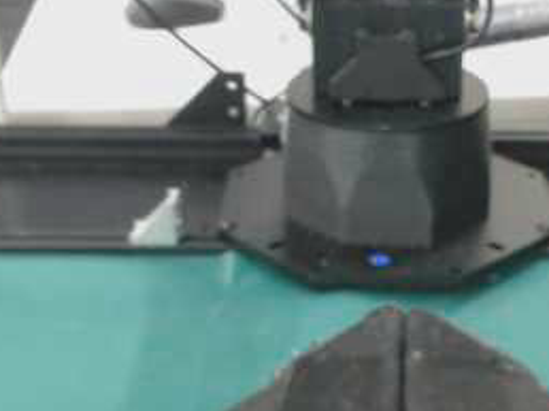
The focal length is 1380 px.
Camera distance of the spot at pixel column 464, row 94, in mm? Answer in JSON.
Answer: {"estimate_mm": 794}
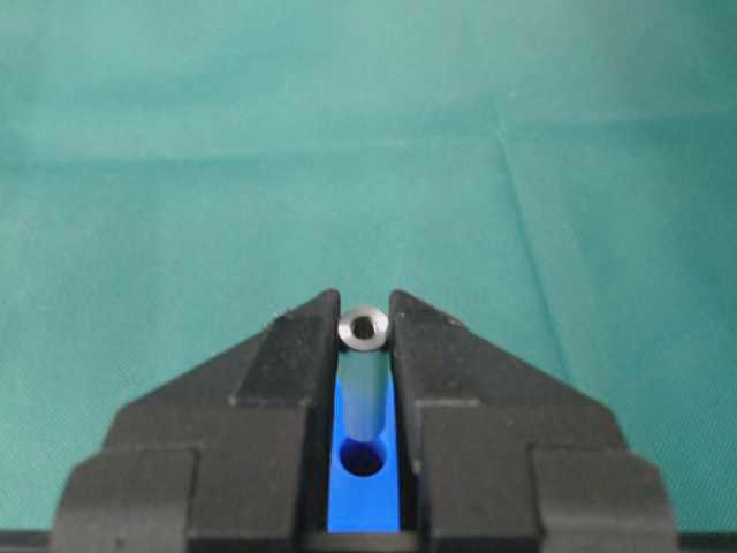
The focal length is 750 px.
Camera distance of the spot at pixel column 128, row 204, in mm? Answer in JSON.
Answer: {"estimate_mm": 319}
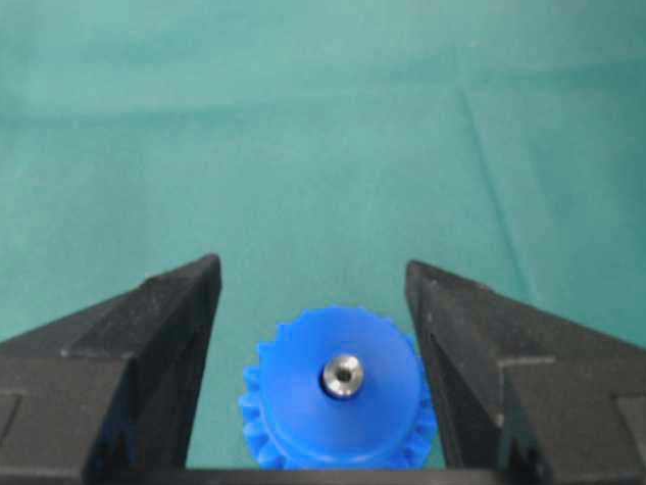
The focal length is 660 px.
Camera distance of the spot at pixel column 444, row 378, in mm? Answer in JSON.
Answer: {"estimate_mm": 137}
